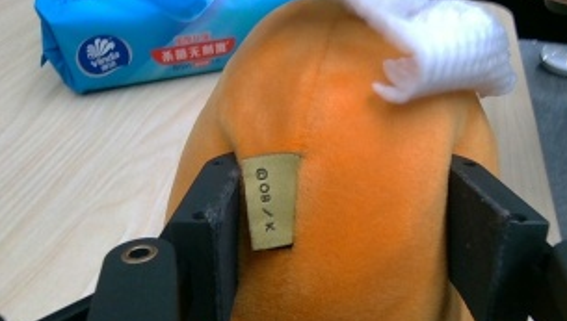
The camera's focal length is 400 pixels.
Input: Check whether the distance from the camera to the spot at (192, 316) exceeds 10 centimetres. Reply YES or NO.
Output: NO
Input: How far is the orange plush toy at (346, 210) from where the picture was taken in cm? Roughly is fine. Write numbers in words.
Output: eight centimetres
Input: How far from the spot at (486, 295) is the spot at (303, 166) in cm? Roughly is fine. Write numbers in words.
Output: four centimetres
